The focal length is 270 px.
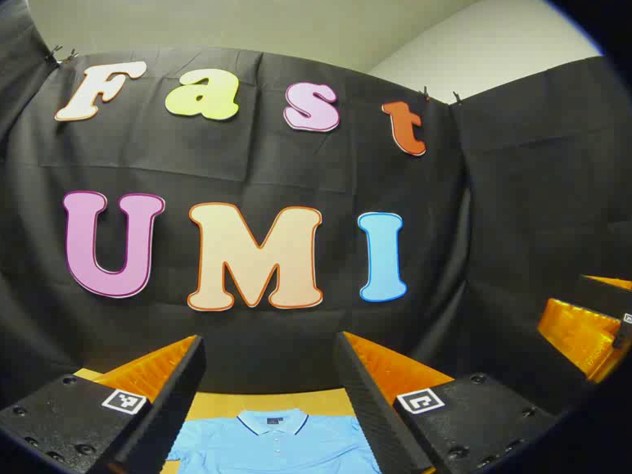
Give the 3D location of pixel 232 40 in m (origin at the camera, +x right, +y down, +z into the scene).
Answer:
(-0.654, -1.996, 1.612)

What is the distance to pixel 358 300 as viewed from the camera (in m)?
0.683

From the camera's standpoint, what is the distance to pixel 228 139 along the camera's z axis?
654mm

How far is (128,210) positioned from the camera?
1.696 ft

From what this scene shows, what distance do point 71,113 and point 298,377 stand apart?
1.185 metres

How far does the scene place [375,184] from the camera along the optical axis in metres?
0.763

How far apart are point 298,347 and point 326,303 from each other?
0.151m

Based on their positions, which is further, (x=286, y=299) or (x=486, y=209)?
(x=486, y=209)

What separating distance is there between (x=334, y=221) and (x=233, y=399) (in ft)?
2.039

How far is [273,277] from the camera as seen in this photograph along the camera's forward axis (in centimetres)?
62.7

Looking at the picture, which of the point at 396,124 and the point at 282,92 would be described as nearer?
the point at 282,92

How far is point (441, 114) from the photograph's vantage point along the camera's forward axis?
0.911 metres

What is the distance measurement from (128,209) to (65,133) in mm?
430

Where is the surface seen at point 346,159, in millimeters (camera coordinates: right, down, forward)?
(98, -263, 755)

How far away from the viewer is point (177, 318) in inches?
21.25

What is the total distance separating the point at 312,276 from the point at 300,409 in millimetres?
409

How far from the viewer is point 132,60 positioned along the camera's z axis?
58.7 cm

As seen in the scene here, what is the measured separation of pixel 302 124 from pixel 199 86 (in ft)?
1.248

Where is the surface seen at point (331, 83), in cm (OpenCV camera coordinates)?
(8.0, -63.5, 81.3)

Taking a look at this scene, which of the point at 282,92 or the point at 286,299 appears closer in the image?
the point at 286,299

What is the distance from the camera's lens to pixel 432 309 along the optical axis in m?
0.740
